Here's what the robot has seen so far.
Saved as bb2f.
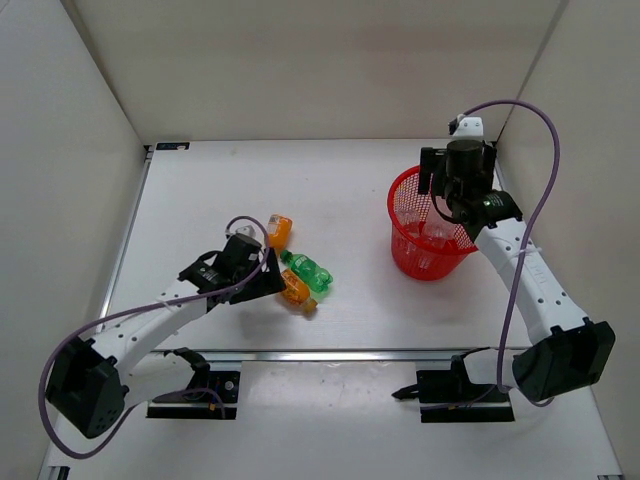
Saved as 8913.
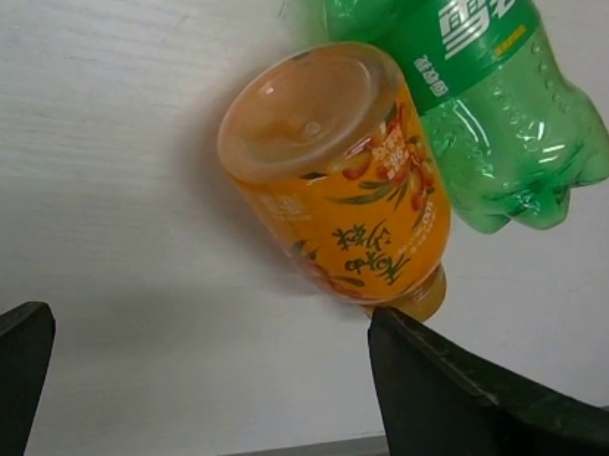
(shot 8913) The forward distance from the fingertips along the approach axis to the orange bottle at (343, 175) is 41 mm.
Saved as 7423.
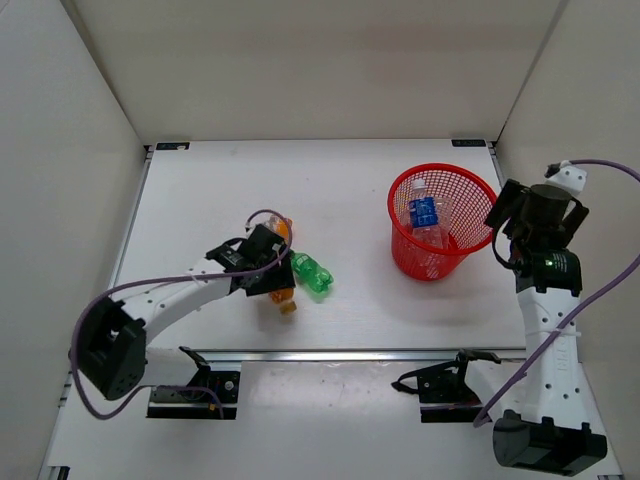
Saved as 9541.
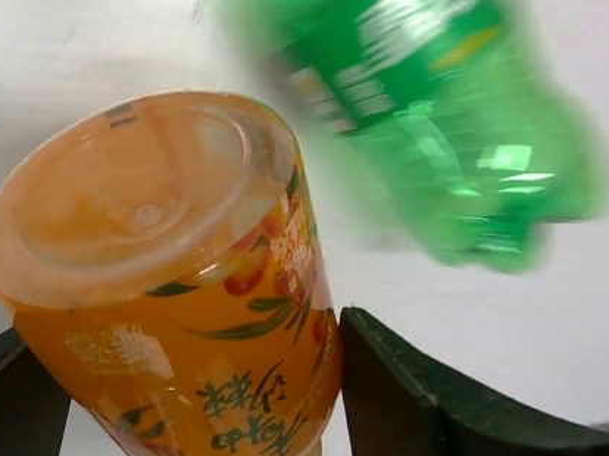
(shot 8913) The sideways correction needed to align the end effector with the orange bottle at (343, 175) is 38 mm to the right.
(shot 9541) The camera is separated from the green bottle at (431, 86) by 152 mm.
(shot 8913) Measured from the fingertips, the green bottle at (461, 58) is 122 mm away.
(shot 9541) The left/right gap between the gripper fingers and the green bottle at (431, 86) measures 59 mm to the right.
